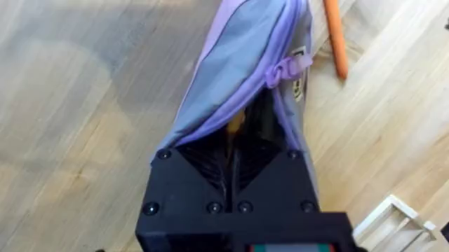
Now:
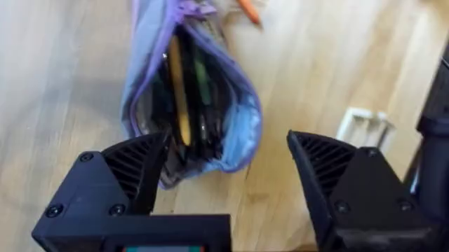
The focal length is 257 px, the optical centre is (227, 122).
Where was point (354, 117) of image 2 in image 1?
[393, 206]
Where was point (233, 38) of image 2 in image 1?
[309, 86]
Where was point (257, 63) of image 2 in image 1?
[322, 121]
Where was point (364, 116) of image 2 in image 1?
[407, 212]
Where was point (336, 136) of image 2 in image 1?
[365, 217]
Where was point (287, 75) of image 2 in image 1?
[347, 142]
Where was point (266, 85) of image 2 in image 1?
[321, 146]
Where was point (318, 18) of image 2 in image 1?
[405, 92]
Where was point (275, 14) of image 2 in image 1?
[364, 74]
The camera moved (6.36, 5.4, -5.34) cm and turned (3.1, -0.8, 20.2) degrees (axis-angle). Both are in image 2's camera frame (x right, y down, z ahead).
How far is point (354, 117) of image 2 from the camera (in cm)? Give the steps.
Same point in image 1: (393, 206)
Lens distortion: small
Without the rotation = (393, 206) rotated by (-3.1, 0.8, -20.2) degrees = (422, 157)
Parallax in x = 422 - 354 = 68 px
Pixels from centre = 422 - 227 = 195 px
Depth = (focal length * move right - pixels from centre * move ahead) / parallax = (257 * 6.36 - 195 * (-5.34)) / 68 = (1634.52 - (-1041.3)) / 68 = 2675.82 / 68 = 39.4 cm
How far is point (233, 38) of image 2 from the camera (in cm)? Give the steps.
Same point in image 1: (309, 86)
Lens distortion: small
Without the rotation = (309, 86) rotated by (-3.1, 0.8, -20.2) degrees = (297, 73)
Parallax in x = 297 - 233 = 64 px
Pixels from centre = 297 - 227 = 70 px
Depth = (focal length * move right - pixels from centre * move ahead) / parallax = (257 * 6.36 - 70 * (-5.34)) / 64 = (1634.52 - (-373.8)) / 64 = 2008.32 / 64 = 31.4 cm
